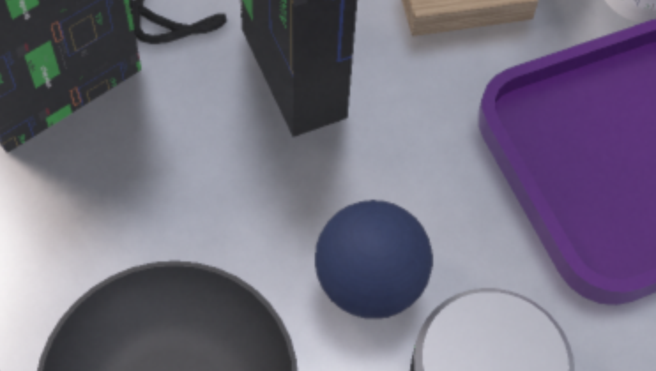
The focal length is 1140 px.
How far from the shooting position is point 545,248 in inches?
26.62

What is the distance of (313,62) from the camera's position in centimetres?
64.5

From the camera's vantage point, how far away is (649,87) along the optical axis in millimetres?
731

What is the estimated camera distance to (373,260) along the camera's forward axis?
602 mm

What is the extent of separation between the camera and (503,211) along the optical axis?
0.69 m

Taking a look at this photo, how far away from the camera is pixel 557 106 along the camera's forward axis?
722 millimetres
